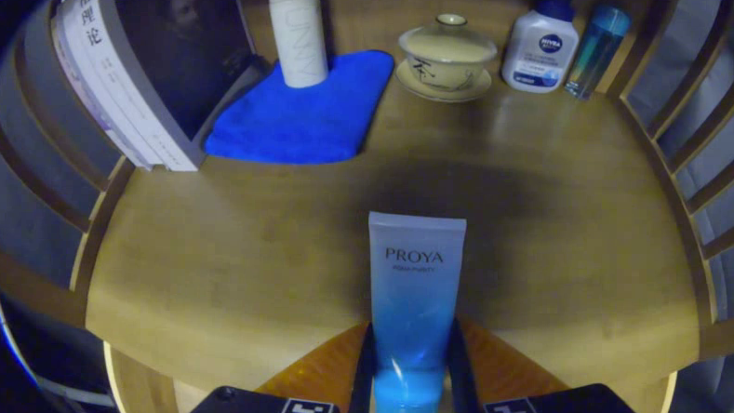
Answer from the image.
Does the camera see the point at (620, 96) at a greater distance than the countertop at (232, 267)?
Options: Yes | No
Answer: Yes
Any idea how far the point at (659, 146) is from the blue tube at (413, 313)?
Options: 15.7 centimeters | 30.8 centimeters | 8.0 centimeters | 4.1 centimeters
Answer: 30.8 centimeters
Can you tell how far the blue tube at (413, 313) is from the camera?
Options: 5.6 centimeters | 11.1 centimeters
Answer: 11.1 centimeters
